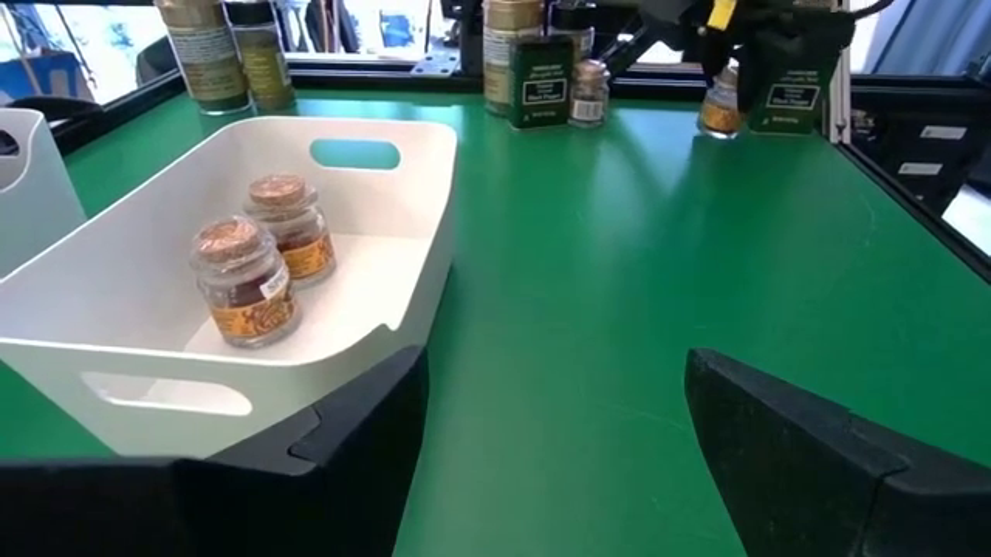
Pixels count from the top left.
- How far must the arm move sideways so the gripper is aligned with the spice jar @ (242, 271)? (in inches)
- left 5.1 in
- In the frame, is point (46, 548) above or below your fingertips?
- below
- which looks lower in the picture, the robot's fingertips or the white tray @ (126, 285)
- the robot's fingertips
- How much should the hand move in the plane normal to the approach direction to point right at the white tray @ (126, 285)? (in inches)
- left 7.0 in and down 0.8 in
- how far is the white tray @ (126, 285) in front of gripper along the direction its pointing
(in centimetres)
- 11.1 cm
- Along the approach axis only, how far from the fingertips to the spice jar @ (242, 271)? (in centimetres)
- 12.3 cm
